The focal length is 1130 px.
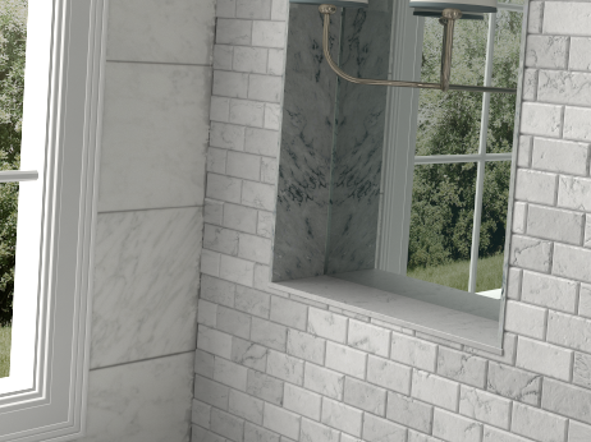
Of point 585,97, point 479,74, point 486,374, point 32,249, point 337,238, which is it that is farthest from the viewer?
point 337,238

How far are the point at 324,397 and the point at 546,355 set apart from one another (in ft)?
2.13

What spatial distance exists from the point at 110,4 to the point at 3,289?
20.0 feet

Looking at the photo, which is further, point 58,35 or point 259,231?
point 259,231

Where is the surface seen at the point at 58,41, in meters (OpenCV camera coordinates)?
(-0.54, -0.41, 2.60)

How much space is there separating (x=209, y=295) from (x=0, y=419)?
1.98 feet

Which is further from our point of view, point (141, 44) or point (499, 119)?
point (141, 44)

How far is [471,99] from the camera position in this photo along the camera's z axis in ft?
8.37

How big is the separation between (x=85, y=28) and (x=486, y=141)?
97 cm

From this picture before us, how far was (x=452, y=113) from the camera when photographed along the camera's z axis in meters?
2.60

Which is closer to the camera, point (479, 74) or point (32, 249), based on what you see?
point (479, 74)

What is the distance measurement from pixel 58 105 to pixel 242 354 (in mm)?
780

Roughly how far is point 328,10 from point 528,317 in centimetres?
83

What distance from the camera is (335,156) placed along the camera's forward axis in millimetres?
2880

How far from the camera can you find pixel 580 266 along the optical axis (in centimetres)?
216

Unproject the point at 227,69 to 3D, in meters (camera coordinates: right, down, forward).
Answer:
(-0.18, -0.39, 2.89)

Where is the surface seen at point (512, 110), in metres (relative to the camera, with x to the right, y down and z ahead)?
(0.48, -0.24, 2.47)

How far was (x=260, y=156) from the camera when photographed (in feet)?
9.24

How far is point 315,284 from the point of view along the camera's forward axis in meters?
2.82

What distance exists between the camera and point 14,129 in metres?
8.28

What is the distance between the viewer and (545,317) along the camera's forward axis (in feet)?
7.32

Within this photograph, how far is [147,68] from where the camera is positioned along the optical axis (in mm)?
2791

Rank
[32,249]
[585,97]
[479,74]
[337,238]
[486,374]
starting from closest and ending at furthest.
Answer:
1. [585,97]
2. [486,374]
3. [479,74]
4. [32,249]
5. [337,238]
